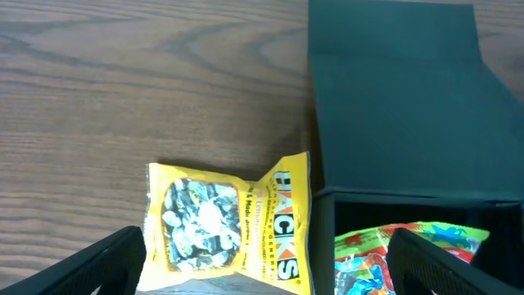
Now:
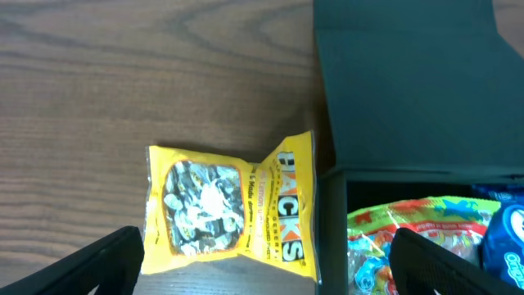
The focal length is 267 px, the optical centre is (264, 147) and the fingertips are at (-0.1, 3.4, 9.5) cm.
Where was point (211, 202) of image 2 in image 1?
[208, 220]
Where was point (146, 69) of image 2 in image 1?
[148, 87]
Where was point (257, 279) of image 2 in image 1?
out of view
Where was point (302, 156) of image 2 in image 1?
[298, 175]
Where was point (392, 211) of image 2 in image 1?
[382, 234]
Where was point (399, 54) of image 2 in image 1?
[388, 79]
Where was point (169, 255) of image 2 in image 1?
[166, 271]
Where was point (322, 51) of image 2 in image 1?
[314, 75]
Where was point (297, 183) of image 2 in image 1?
[293, 202]
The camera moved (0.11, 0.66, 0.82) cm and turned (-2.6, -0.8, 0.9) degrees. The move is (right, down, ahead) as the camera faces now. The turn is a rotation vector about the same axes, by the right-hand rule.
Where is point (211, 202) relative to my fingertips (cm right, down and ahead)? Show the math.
In image 1: (208, 220)
Lens distortion: small
With the camera's turn undone = (208, 220) rotated by (2.6, 0.8, -0.9) degrees = (214, 208)
Disparity in y = 208 - 202 = 6 px, too small to triangulate
Depth ~ 22.6 cm
Right of the camera = (x - centre x) * depth / focal length = (211 - 264) * 22.6 / 267 = -4.5 cm
Down from the camera = (y - centre y) * depth / focal length = (202 - 147) * 22.6 / 267 = 4.7 cm
From the fingertips = (right, down, depth) - fingertips = (-4.5, 4.7, 22.6) - (-0.1, 3.4, 9.5) = (-4.4, 1.3, 13.1) cm
Between the fingers? no
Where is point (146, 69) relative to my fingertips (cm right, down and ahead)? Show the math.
In image 1: (148, 87)
Lens distortion: small
With the camera's turn undone = (148, 87) rotated by (2.6, 0.8, -0.9) degrees = (150, 76)
Disparity in y = 76 - 69 = 7 px, too small to triangulate
Depth ~ 28.4 cm
Right of the camera ~ -12.7 cm
Down from the camera ~ -8.4 cm
From the fingertips = (right, down, depth) - fingertips = (-12.7, -8.4, 28.4) - (-0.1, 3.4, 9.5) = (-12.6, -11.8, 18.9) cm
Between the fingers? no
